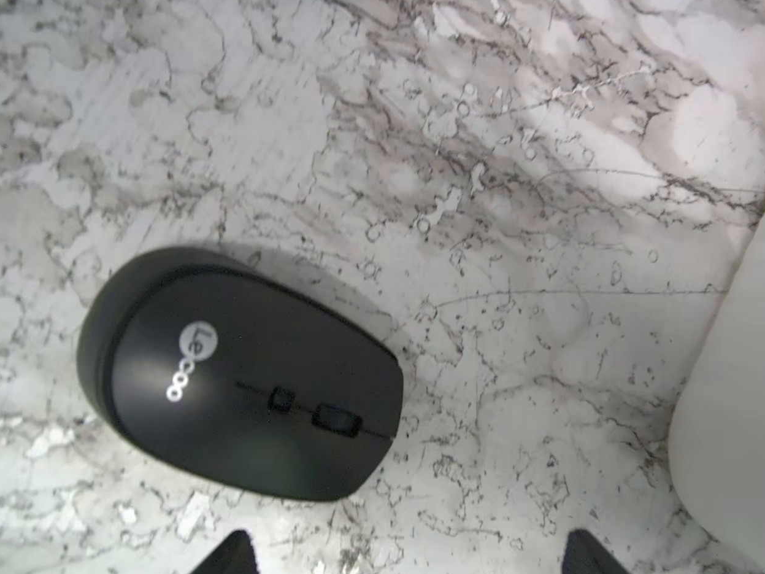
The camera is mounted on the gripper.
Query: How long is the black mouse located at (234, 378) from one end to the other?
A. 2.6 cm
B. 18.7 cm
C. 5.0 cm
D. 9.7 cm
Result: D.
